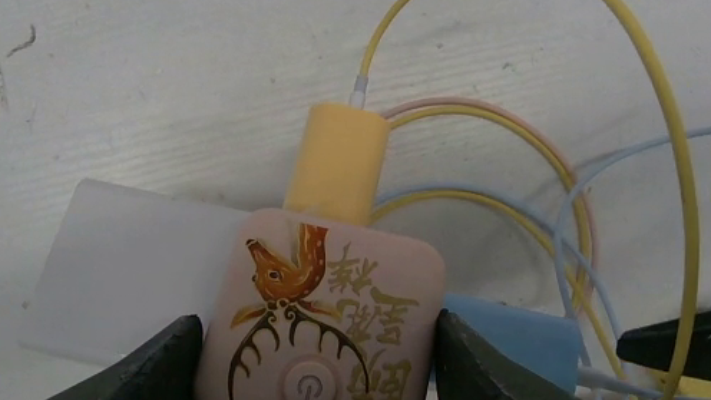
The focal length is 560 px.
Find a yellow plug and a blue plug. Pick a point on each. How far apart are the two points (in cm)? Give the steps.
Yellow plug: pixel (336, 161), depth ≈ 16.5 cm
Blue plug: pixel (508, 337), depth ≈ 15.3 cm
Offset across the image ≈ 6.9 cm
Depth offset = 16.5 - 15.3 = 1.2 cm
Distance = √(offset across the image² + depth offset²) = √(6.9² + 1.2²) = 7.0 cm
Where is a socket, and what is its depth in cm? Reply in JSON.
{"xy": [321, 313], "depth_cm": 13.4}
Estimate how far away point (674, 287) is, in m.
0.273
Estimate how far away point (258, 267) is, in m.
0.137
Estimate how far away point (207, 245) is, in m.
0.160
